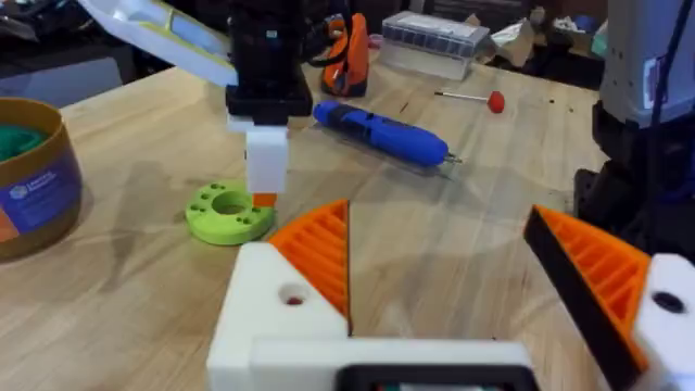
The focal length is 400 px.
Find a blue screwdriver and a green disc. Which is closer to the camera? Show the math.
Blue screwdriver: pixel (414, 144), depth ≈ 51.4 cm
Green disc: pixel (228, 223), depth ≈ 38.4 cm
Comparison: 38.4 < 51.4
Closer to the camera: green disc
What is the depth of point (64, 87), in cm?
129.6
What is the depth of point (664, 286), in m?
0.144
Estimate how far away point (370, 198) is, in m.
0.470
